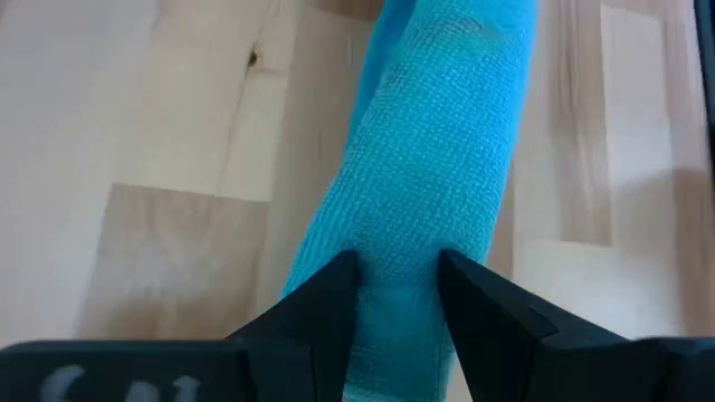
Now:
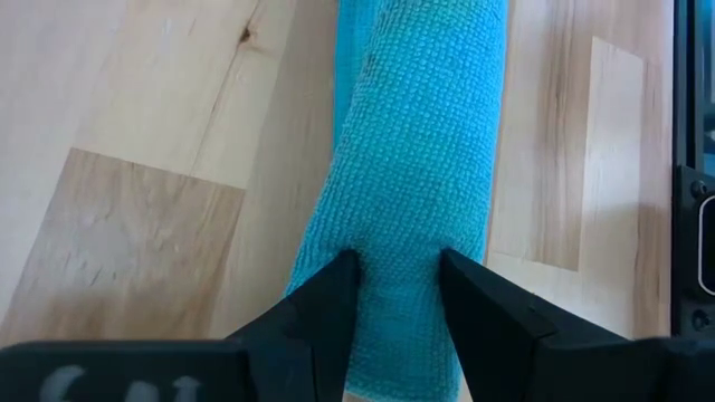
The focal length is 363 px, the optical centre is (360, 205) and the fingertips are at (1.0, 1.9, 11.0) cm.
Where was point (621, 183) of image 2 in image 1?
[651, 150]
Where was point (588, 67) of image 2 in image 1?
[598, 38]
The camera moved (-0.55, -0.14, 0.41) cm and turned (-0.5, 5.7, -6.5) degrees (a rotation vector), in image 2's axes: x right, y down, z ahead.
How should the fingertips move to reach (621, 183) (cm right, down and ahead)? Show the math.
Same point in image 1: (651, 150)
Lens distortion: small
Without the rotation = (651, 150) rotated by (0.5, -5.7, 6.5) degrees = (600, 180)
Shift in x = 600 − 621 = -21 px
Pixels from centre = 600 − 360 = 240 px
Depth = (focal length × move right − pixels from centre × move ahead) ÷ shift = (363 × (-0.55) − 240 × 0.41) ÷ (-21) = (-199.65 − 98.4) ÷ (-21) = -298.05 ÷ (-21) = 14.2 cm
Right of the camera ≈ 10.4 cm
Down from the camera ≈ -0.9 cm
Offset = (right, down, depth) − fingertips = (10.4, -0.9, 14.2) − (1.0, 1.9, 11.0) = (9.4, -2.8, 3.2) cm
If I closed now, would that point be between the fingertips? no
